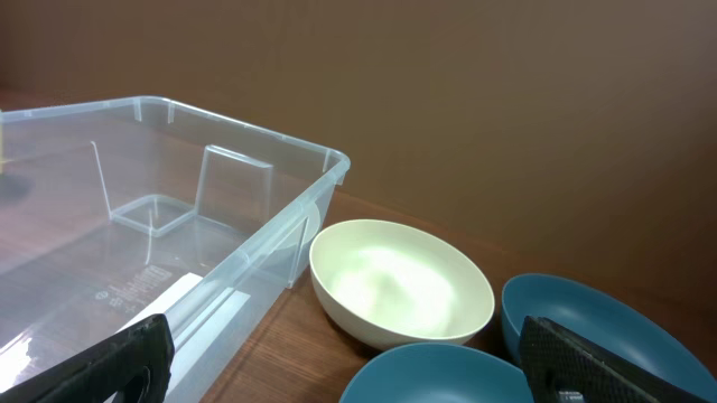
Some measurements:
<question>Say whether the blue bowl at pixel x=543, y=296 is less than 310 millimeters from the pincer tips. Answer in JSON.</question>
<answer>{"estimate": false}</answer>
